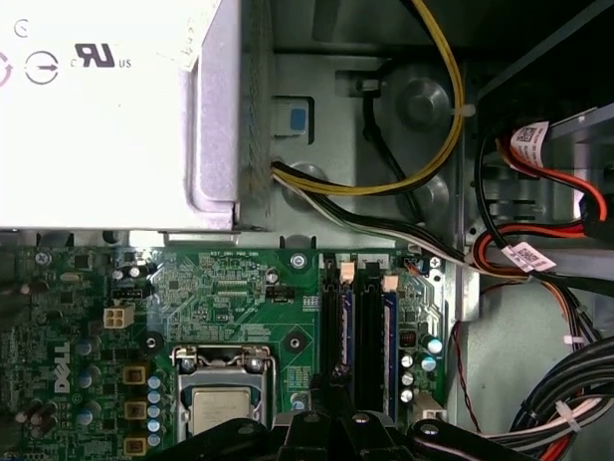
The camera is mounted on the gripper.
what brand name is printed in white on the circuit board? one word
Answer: dell
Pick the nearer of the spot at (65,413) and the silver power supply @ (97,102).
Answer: The silver power supply @ (97,102)
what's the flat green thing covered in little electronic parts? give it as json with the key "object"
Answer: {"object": "motherboard"}
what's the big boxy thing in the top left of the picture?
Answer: a power supply
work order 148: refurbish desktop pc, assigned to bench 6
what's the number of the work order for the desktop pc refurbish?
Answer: work order 148
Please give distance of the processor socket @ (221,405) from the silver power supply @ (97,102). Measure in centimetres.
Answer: 17.6 cm
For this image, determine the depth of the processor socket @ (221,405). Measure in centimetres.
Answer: 20.1 cm
